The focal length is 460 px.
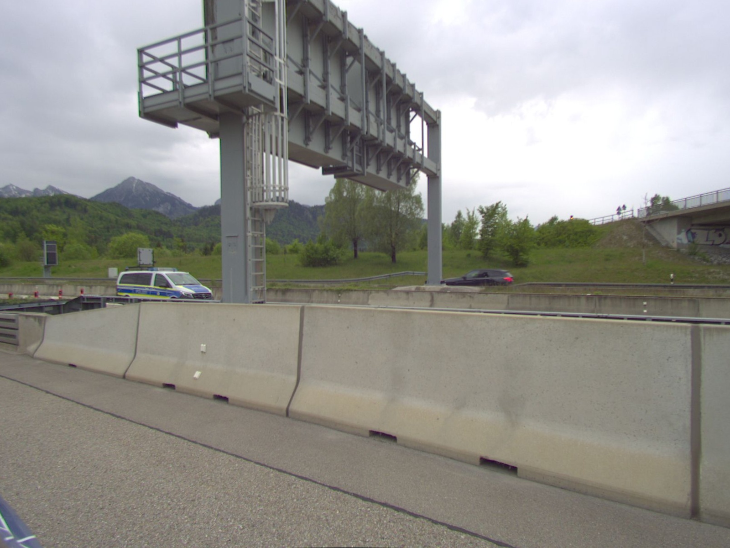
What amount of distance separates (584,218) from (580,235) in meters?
6.57

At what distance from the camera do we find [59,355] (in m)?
8.17

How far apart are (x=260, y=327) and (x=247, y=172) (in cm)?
499

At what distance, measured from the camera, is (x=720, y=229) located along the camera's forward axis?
51579 millimetres

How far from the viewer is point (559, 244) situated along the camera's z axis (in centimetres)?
5891

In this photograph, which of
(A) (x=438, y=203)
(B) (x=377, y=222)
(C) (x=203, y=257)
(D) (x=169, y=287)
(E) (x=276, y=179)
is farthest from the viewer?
(C) (x=203, y=257)

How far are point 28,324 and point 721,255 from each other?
59673 millimetres

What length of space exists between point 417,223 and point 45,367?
144 feet

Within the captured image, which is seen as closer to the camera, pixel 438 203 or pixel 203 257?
pixel 438 203

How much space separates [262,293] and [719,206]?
51427mm

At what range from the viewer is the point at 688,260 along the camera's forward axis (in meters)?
47.9

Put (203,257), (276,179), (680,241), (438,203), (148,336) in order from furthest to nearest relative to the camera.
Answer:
1. (203,257)
2. (680,241)
3. (438,203)
4. (276,179)
5. (148,336)

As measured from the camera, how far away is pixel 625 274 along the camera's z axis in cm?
4103

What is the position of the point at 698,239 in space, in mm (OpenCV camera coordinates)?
(37410, -3804, 52487)

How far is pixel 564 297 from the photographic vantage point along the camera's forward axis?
20.0m

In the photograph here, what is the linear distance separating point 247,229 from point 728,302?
59.7ft

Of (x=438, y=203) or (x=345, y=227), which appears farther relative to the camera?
(x=345, y=227)

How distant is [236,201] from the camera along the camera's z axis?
938 centimetres

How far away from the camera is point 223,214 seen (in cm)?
952

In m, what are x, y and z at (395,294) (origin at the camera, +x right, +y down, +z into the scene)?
(1.55, 1.01, 23.18)

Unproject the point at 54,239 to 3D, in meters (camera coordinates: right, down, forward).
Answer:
(-49.74, -5.38, 71.10)

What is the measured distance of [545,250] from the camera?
55756mm

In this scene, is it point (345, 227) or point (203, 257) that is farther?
point (203, 257)
